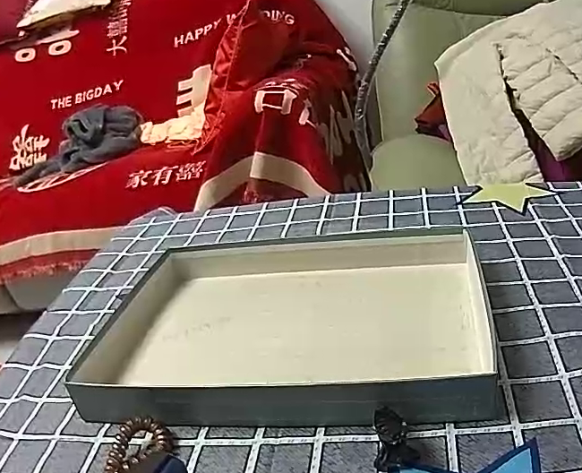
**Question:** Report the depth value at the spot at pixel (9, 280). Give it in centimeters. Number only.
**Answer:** 146.6

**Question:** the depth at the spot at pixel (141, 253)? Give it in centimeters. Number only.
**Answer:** 64.1

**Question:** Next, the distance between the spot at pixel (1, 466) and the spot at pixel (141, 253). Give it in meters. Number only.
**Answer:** 0.334

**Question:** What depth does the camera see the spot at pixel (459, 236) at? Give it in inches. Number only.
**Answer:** 18.8

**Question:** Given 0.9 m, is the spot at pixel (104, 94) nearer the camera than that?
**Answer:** no

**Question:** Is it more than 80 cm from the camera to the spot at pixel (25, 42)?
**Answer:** yes

